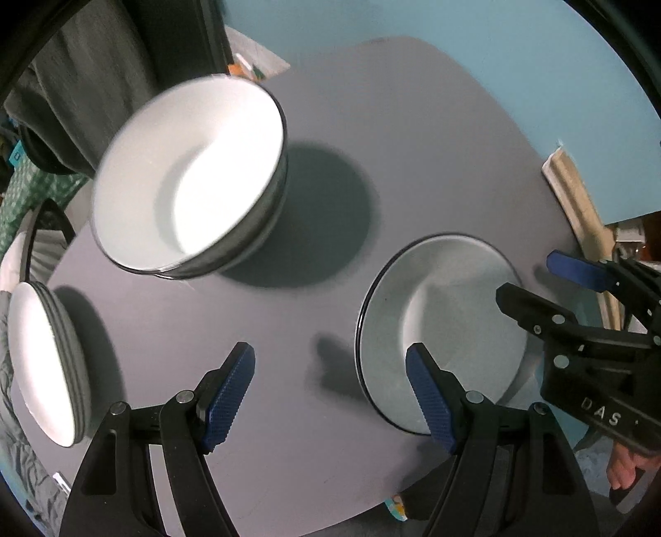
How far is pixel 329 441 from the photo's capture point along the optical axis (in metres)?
0.16

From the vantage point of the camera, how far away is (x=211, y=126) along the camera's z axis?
13.0 centimetres

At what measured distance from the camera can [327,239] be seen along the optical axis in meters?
0.17

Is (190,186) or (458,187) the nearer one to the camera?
(190,186)

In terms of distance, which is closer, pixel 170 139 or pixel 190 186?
pixel 170 139

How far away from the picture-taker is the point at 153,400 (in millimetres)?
156

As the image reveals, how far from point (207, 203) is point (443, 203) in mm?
178

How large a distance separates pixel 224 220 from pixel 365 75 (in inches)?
7.75

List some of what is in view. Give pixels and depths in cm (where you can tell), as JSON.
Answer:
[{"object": "dark garment", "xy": [103, 74]}, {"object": "single shallow white bowl", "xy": [446, 313], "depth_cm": 15.7}, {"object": "grey table", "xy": [393, 136], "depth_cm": 18.5}, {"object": "blue wall", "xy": [495, 51]}]

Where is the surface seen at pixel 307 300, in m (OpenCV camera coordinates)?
(-0.014, 0.016, 0.171)

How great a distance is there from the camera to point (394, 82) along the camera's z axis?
0.19 meters

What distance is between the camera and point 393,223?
0.18m

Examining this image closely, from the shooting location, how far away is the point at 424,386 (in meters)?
0.09

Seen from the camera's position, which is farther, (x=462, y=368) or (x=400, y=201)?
(x=400, y=201)

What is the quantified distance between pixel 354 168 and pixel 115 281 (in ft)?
0.73

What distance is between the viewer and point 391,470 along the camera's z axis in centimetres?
16.4

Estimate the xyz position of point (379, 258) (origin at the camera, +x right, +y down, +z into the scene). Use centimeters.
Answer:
(3.7, -1.4, 17.7)
